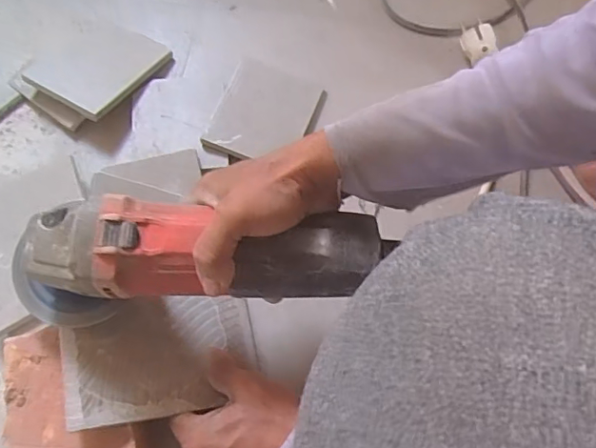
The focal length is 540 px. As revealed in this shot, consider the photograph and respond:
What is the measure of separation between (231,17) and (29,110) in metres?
0.234

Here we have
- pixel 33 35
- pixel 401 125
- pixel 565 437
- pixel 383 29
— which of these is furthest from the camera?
pixel 383 29

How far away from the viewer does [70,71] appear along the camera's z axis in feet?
1.764

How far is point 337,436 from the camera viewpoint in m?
0.114

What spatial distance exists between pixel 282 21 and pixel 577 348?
574mm

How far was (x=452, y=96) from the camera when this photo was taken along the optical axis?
0.312 metres

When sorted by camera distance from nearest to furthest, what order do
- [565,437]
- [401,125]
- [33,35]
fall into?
[565,437], [401,125], [33,35]

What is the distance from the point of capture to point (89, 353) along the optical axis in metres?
0.397

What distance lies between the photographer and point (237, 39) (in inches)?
22.74

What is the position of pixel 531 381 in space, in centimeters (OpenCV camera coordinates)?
(3.9, 2.6, 8.9)

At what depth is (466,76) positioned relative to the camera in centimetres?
31.7

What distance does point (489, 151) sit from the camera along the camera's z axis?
0.316 metres

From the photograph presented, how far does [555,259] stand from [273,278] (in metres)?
0.264

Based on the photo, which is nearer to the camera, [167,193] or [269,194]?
[269,194]

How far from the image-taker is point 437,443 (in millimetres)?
97

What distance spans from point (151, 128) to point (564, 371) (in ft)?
1.651

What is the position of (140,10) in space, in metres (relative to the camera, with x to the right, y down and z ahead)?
(-0.177, -0.239, 0.602)

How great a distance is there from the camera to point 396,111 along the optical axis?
0.325 meters

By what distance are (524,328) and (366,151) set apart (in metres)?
0.243

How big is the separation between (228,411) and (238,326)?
93mm

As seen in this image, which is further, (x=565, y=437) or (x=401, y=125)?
(x=401, y=125)

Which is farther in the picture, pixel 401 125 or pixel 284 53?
pixel 284 53

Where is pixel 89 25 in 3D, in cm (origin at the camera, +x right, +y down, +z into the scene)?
(-22.9, -21.8, 58.9)
